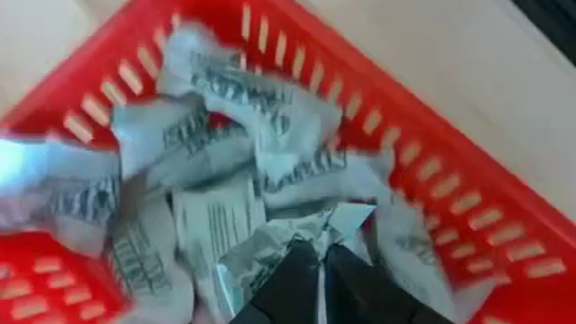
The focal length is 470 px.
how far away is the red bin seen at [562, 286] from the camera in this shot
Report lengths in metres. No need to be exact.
0.12 metres
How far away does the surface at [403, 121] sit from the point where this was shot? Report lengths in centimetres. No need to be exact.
12 centimetres
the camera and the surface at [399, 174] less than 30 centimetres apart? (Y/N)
Y
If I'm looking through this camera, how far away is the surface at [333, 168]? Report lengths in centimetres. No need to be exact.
13 centimetres
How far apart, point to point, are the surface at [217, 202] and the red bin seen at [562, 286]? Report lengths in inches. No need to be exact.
4 inches
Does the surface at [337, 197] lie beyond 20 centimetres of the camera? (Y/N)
N
